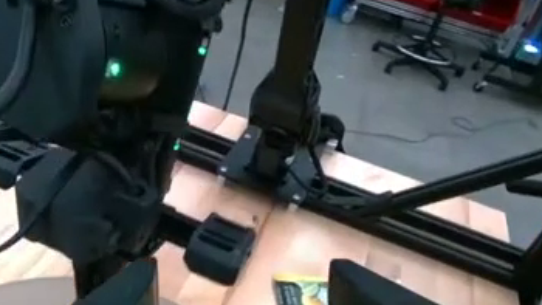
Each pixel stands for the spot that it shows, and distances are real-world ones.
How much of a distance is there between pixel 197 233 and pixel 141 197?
0.050 m

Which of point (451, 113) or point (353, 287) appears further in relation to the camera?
point (451, 113)

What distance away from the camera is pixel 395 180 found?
836 mm

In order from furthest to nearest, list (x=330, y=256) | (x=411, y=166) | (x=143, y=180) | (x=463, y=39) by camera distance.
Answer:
(x=463, y=39) > (x=411, y=166) > (x=330, y=256) > (x=143, y=180)

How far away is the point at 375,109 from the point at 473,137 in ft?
1.982

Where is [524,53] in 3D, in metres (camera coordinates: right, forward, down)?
(1.817, 4.000, -0.706)

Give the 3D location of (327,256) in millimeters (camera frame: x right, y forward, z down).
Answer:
(70, 642, 132)

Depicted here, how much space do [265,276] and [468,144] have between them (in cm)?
278.5

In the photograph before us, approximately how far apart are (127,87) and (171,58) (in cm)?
3.9

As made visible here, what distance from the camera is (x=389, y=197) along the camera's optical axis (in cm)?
68.6

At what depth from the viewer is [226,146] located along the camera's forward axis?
76.3 centimetres

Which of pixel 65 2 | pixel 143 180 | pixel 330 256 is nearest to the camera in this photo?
pixel 65 2

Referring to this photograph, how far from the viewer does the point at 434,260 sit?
695 mm

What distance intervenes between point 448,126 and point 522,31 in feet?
4.131

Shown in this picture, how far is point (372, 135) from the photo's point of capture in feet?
9.576

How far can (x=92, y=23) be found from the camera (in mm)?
200

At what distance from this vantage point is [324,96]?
319.6 cm

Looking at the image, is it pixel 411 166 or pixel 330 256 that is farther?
pixel 411 166

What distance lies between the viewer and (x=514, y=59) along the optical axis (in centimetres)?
398.1

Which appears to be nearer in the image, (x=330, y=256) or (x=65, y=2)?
(x=65, y=2)

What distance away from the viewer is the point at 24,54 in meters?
0.195

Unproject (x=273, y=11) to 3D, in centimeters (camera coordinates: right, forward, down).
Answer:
(0.0, 435.6, -117.0)

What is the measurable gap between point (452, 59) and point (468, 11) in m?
0.376
